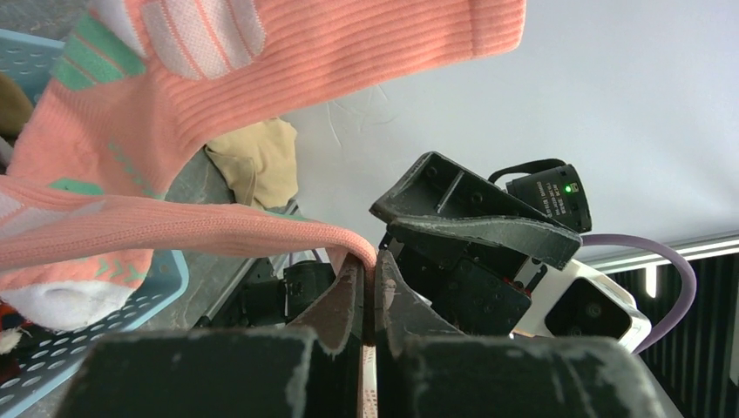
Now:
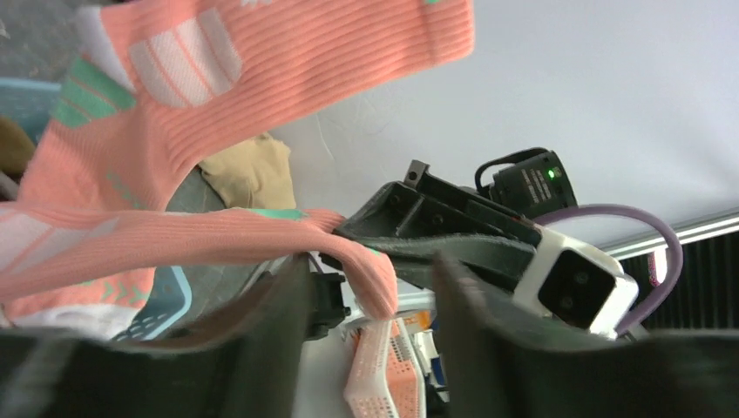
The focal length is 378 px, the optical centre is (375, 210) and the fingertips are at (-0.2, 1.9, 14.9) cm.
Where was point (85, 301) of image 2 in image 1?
[78, 278]
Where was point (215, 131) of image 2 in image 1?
[230, 109]
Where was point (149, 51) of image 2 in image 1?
[164, 13]
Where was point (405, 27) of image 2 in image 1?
[449, 11]
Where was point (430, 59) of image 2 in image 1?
[472, 50]
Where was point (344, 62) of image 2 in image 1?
[378, 44]
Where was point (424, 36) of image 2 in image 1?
[470, 23]
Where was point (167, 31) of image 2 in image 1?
out of view
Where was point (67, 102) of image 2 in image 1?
[70, 62]
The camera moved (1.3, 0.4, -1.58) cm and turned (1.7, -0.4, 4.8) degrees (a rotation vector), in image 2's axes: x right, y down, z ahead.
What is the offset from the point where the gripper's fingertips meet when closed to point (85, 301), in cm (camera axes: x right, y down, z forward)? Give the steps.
Same point in image 1: (78, 278)
Lens distortion: small
Without the rotation = (78, 278) rotated by (-1.7, 0.4, -4.8) degrees = (87, 314)
Disparity in y = 314 − 301 = 13 px
Pixels from centre = 314 − 210 = 104 px
Depth = (focal length × move down − pixels from centre × move ahead) / disparity = (378 × 0.4 − 104 × (-1.58)) / 13 = (151.2 − (-164.32)) / 13 = 315.52 / 13 = 24.3 cm
Right of the camera ≈ -18.9 cm
Down from the camera ≈ 6.0 cm
Offset = (right, down, depth) − fingertips = (-18.9, 6.0, 24.3) − (-0.2, 1.9, 14.9) = (-18.7, 4.1, 9.4) cm
Between the fingers? no
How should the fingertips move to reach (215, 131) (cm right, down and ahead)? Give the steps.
Same point in image 1: (230, 109)
Lens distortion: small
Without the rotation = (230, 109) rotated by (-1.7, 0.4, -4.8) degrees = (227, 133)
Disparity in x = 227 − 215 = 12 px
Pixels from centre = 227 − 375 = -148 px
Depth = (focal length × move right − pixels from centre × move ahead) / disparity = (378 × 1.3 − (-148) × (-1.58)) / 12 = (491.4 − 233.84) / 12 = 257.56 / 12 = 21.5 cm
Right of the camera = (x − centre x) × depth / focal length = (215 − 375) × 21.5 / 378 = -9.1 cm
Down from the camera = (y − centre y) × depth / focal length = (131 − 210) × 21.5 / 378 = -4.5 cm
Offset = (right, down, depth) − fingertips = (-9.1, -4.5, 21.5) − (-0.2, 1.9, 14.9) = (-8.9, -6.4, 6.6) cm
Between the fingers? no
